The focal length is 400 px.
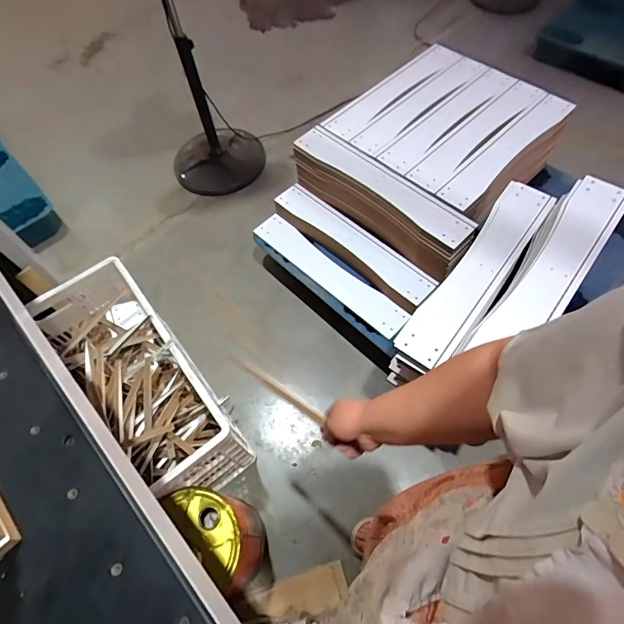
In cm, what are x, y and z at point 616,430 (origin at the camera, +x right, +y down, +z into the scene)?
(13.5, 5.2, 17.7)

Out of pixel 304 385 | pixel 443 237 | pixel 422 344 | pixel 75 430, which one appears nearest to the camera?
pixel 75 430

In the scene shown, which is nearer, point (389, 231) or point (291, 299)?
point (389, 231)

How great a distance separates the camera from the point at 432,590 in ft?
0.987

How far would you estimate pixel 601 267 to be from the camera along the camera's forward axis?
4.662 feet

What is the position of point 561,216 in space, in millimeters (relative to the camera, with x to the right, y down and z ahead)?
(667, -255, 1068)

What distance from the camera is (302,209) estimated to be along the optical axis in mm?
1357

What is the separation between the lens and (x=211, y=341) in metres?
1.444

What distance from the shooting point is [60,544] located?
35.8cm

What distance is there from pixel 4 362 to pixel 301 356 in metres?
1.082

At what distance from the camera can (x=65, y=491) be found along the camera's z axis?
1.238ft

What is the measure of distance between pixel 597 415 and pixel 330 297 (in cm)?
112.0

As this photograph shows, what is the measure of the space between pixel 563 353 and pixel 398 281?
1.000m

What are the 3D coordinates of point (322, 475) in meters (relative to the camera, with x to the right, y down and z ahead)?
(0.032, 0.498, 1.216)

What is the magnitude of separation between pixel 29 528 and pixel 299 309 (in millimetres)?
1166

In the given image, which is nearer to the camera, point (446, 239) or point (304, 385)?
point (446, 239)

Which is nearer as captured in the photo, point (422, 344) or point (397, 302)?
point (422, 344)

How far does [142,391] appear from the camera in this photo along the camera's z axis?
1.053 meters

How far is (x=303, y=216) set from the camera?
1354 mm

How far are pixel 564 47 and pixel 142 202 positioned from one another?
74.94 inches

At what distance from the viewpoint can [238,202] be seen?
5.349 ft

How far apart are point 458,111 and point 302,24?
96.3 cm

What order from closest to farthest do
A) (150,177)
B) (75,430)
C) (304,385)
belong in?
(75,430), (304,385), (150,177)
